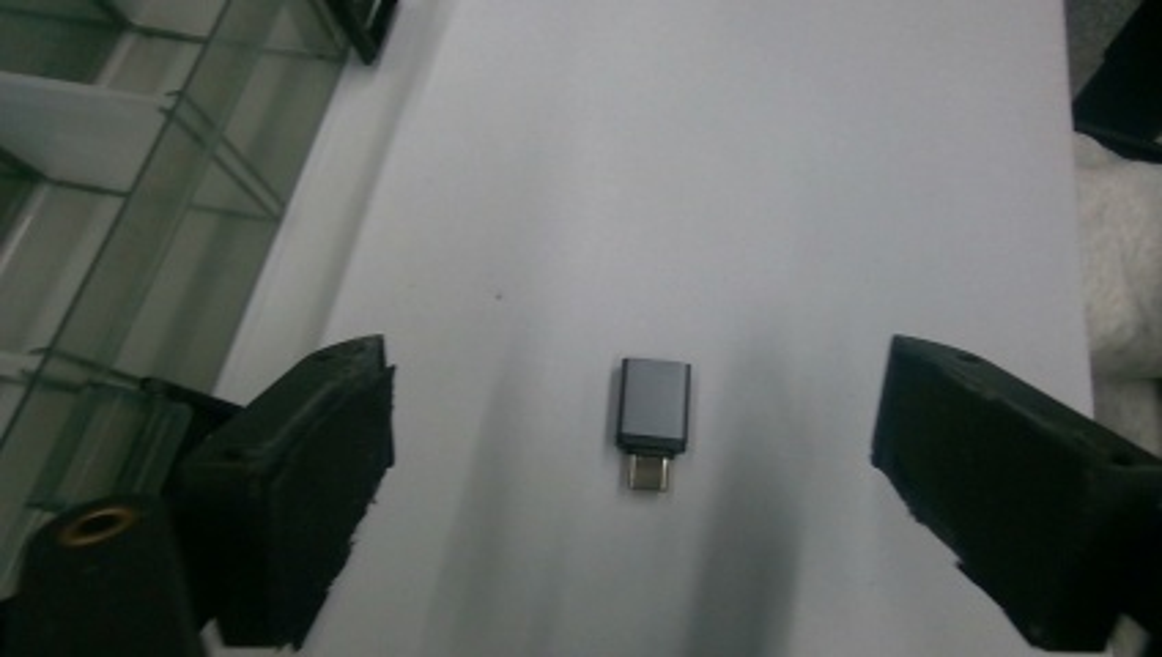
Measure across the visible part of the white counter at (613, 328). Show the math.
Actual size ≈ 19.3 cm
Edges: (242, 328), (1083, 328)
Size in pixels = 1083 − 242 = 841 px
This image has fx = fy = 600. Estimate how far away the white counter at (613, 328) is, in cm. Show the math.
Depth = focal length × actual size / size in pixels = 600 × 19.3 / 841 = 13.8 cm
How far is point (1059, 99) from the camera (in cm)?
15.4
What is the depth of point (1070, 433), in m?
0.06
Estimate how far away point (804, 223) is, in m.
0.14
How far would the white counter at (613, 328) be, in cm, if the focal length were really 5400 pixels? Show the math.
Depth = focal length × actual size / size in pixels = 5400 × 19.3 / 841 = 123.9 cm
